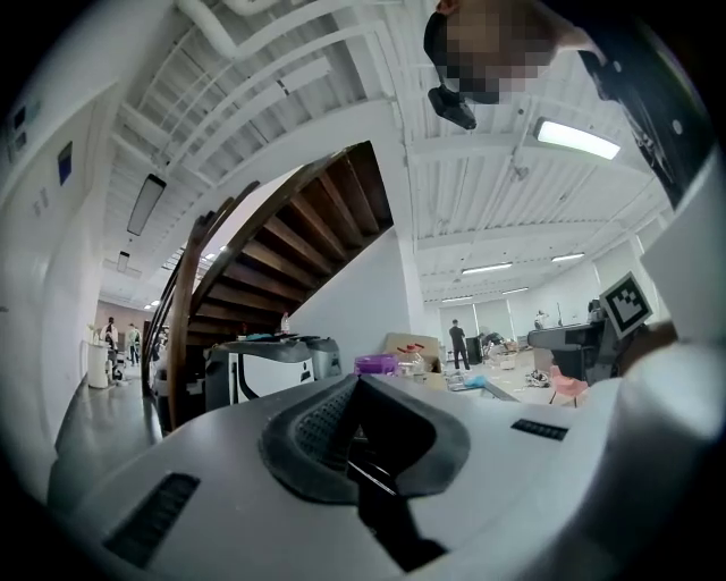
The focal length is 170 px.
- viewer distance to the spot at pixel (x=239, y=274) (m): 1.37
- the spot at pixel (x=511, y=230) distance from lens (m): 2.25
- the spot at pixel (x=381, y=221) depth (m): 2.11
- 3D distance between the spot at pixel (x=511, y=230) and the spot at pixel (x=239, y=274) (m): 3.87
- the spot at pixel (x=347, y=283) depth from viewpoint (m): 2.18
- the spot at pixel (x=327, y=267) distance from lens (m): 2.09
- the spot at pixel (x=381, y=221) ↔ the spot at pixel (x=327, y=267) distance (m): 0.91
- the spot at pixel (x=477, y=177) observed depth (m): 1.46
